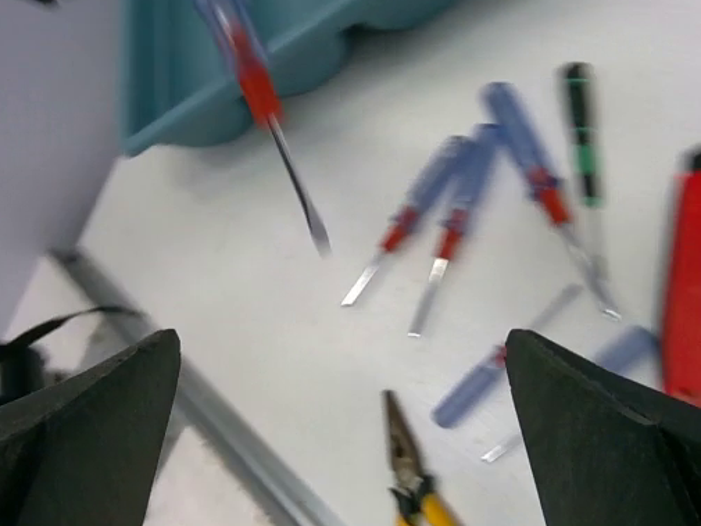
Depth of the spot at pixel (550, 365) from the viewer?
11.8 centimetres
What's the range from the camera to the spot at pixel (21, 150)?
66.3 centimetres
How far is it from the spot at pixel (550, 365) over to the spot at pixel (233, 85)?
40.0 centimetres
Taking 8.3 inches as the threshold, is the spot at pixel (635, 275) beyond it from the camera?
yes
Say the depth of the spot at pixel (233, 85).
45.1 centimetres
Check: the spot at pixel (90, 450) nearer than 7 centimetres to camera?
no
